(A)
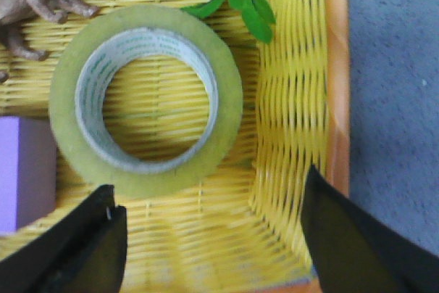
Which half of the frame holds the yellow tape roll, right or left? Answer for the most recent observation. left
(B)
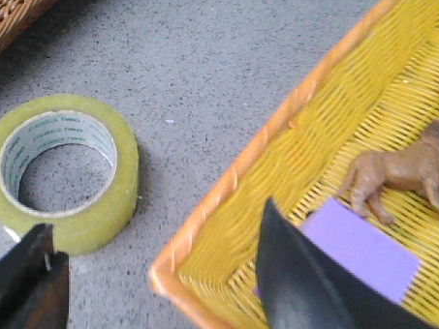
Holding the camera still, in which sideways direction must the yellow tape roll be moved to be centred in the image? right
